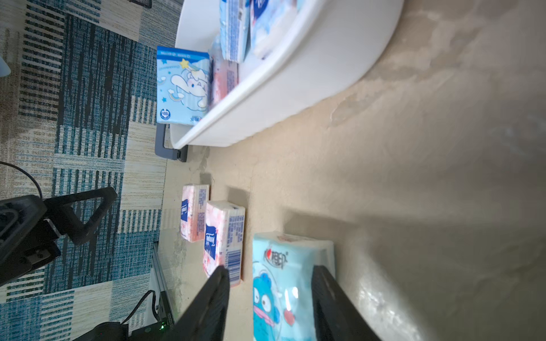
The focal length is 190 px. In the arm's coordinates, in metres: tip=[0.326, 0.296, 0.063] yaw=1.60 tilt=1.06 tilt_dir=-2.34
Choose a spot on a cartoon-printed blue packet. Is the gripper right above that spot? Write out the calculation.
Cartoon-printed blue packet: at (182, 66)
Spot straight below the gripper: (299, 270)
Offset right in the picture ≈ -0.119 m
Offset up in the picture ≈ 0.172 m
Picture right, in the arm's axes = (cos(yaw), sin(yaw)) = (cos(1.60), sin(1.60)) = (-0.029, 1.000)
Picture up, in the arm's axes = (-sin(yaw), cos(yaw)) = (-1.000, -0.029)
Move = offset right × picture right + offset up × picture up = -0.119 × (-0.029, 1.000) + 0.172 × (-1.000, -0.029) = (-0.169, -0.124) m
Goal = tip + move = (0.326, 0.296) + (-0.169, -0.124) = (0.157, 0.172) m
Distance to move = √((-0.169)² + (-0.124)²) = 0.210 m
Lined up (within 0.02 m)? 0.210 ≥ 0.02, so no
